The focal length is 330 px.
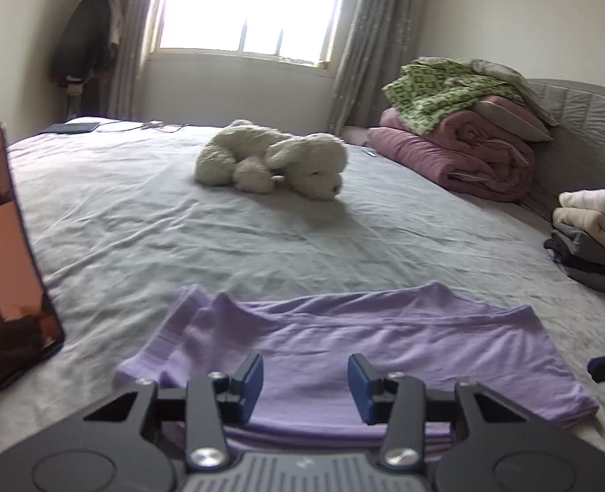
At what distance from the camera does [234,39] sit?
223.0 cm

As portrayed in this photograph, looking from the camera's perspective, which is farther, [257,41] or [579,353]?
[257,41]

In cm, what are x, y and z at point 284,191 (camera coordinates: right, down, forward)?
(-3.2, -9.7, 58.6)

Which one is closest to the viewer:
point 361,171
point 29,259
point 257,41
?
point 29,259

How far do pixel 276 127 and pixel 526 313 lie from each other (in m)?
2.392

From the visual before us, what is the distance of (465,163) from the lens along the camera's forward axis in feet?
3.404

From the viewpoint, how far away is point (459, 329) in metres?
0.275

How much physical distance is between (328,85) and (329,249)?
2.369 metres

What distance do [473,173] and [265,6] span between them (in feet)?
7.205

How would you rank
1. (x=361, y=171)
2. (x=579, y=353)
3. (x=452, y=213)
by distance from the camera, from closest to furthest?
(x=579, y=353)
(x=452, y=213)
(x=361, y=171)

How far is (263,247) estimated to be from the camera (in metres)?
0.363

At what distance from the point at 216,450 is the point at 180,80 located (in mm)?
2629

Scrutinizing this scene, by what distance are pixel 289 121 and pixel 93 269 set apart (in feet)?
7.851

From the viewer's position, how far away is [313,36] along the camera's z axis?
7.729 ft

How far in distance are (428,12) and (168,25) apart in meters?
2.083

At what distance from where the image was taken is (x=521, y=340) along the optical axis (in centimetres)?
27.7

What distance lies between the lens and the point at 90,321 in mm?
201

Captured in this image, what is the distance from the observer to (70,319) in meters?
0.198

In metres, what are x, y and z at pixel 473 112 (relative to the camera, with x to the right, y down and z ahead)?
(0.607, -0.496, 1.015)

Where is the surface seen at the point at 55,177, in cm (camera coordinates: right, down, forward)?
(-47.2, -14.7, 49.8)

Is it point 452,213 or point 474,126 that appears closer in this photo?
point 452,213

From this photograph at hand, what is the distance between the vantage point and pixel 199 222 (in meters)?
0.392

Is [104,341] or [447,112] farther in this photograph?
[447,112]
